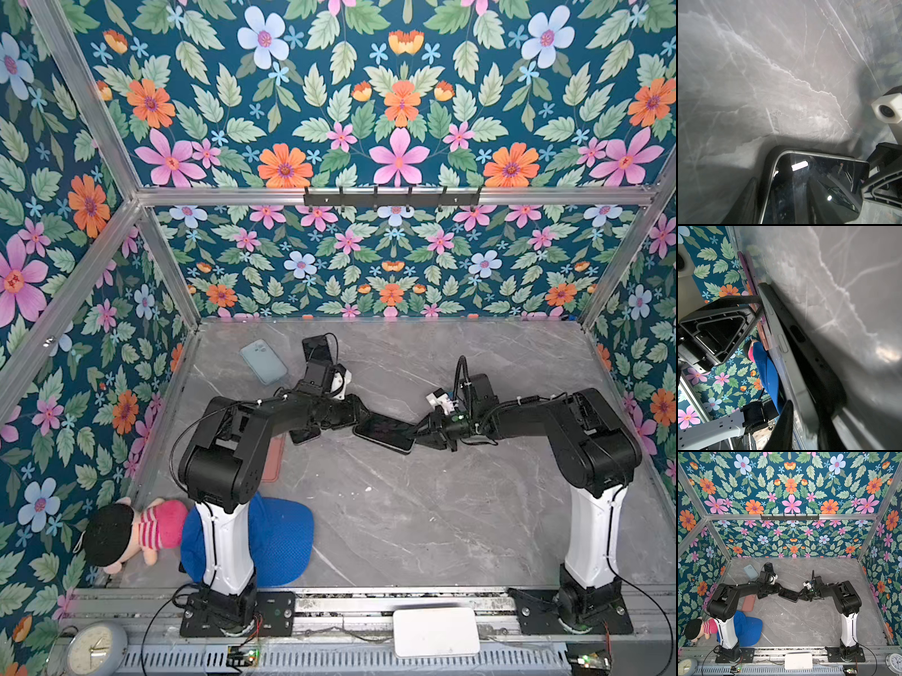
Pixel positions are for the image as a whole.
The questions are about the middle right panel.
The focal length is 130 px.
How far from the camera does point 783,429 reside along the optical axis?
0.220 feet

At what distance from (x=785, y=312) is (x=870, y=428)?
9.3cm

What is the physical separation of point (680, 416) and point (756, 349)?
0.632m

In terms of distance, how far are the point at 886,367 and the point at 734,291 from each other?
69.5cm

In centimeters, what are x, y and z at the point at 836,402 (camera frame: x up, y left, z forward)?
(-3.4, -2.6, 6.9)

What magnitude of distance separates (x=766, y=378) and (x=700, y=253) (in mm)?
550

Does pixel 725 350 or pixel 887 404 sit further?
pixel 725 350

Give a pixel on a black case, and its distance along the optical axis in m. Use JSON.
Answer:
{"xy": [809, 351], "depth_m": 0.084}

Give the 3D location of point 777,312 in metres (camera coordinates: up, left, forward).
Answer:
(0.022, 0.010, 0.114)

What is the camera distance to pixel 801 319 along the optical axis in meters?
0.092

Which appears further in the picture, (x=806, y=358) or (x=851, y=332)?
(x=806, y=358)

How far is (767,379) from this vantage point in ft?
1.345

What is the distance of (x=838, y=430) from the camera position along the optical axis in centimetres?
9.3

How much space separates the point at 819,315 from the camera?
0.068 meters

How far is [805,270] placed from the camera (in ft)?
0.216

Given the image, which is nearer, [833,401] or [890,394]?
[890,394]

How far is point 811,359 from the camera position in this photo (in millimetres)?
80

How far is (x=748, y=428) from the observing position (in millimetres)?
445
